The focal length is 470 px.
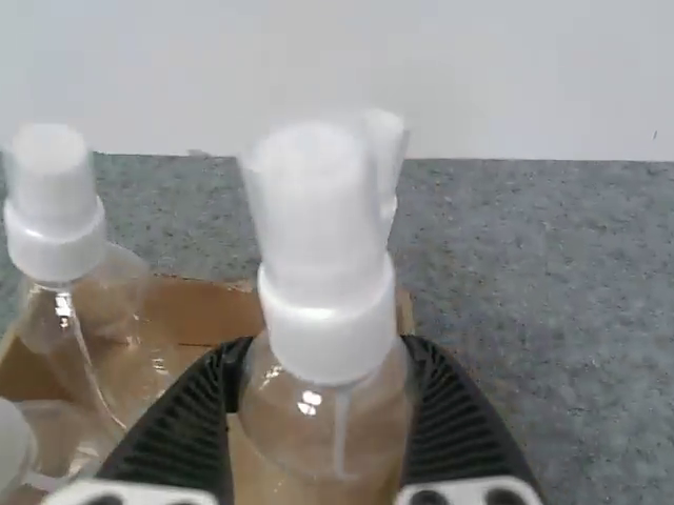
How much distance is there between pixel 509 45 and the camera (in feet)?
1.017

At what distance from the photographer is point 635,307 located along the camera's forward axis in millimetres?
295

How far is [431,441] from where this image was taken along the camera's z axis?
0.291 feet

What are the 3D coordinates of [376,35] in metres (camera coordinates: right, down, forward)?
(0.019, -0.137, 0.299)

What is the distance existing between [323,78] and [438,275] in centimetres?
15.3

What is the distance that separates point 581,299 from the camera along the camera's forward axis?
0.295 metres

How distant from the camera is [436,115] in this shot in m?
0.349

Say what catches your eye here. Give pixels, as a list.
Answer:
- clear capped bottle (317, 305)

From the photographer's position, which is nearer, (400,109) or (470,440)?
(470,440)

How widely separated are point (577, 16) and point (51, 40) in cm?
32.3

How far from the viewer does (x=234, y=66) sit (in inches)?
12.20

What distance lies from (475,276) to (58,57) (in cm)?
29.4

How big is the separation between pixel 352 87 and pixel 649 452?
0.898 ft

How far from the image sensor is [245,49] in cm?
30.0

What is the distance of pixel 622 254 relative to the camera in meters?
0.321

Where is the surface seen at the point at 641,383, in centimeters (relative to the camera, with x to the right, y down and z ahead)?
(16.2, 7.1, 26.0)

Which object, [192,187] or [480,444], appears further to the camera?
[192,187]

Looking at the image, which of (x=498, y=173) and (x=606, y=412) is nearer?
(x=606, y=412)
